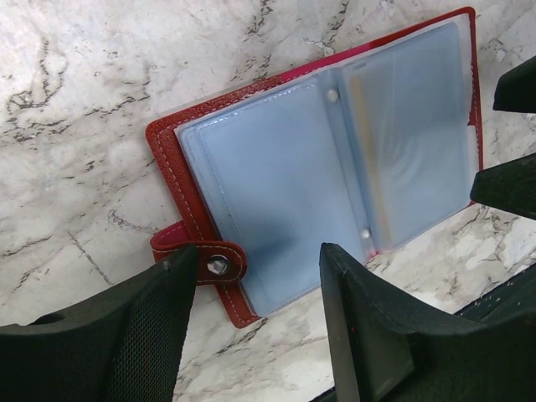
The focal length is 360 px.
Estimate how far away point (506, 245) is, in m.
0.239
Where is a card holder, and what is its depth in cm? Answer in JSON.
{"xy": [331, 157], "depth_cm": 16.6}
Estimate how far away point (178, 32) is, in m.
0.132
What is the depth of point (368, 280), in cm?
10.1
